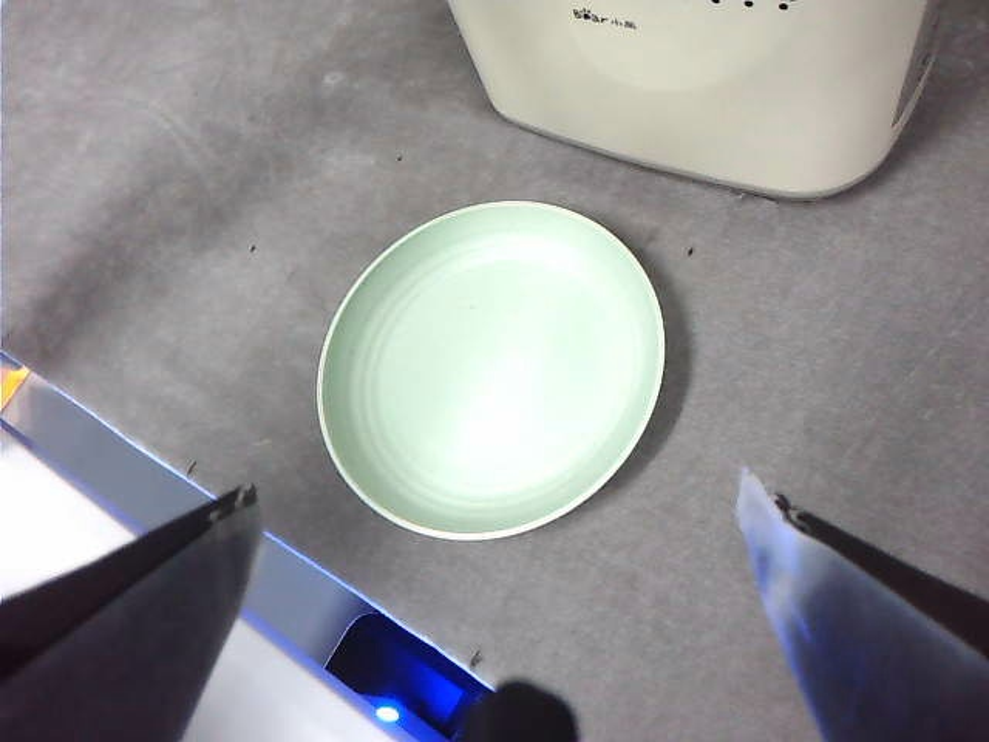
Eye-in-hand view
**So if I just push forward from here, do I pass within 37 mm of the plate @ column 492, row 370? Return a boolean.**
false

**What's the distance from my viewpoint to the plate @ column 492, row 370? Reply in plain English.**
Depth: 395 mm.

